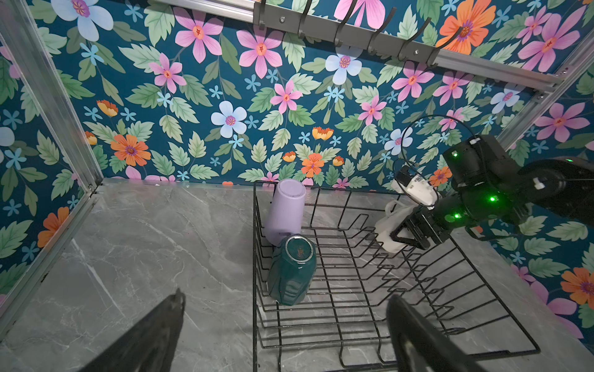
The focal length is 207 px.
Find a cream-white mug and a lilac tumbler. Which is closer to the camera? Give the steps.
Cream-white mug: pixel (385, 228), depth ≈ 48.7 cm
Lilac tumbler: pixel (286, 206), depth ≈ 40.6 cm
Comparison: 40.6 < 48.7
Closer: lilac tumbler
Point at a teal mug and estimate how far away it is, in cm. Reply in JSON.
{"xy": [291, 273], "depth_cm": 32.8}
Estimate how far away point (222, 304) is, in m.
0.387
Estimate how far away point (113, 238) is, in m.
0.436
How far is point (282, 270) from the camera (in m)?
0.337
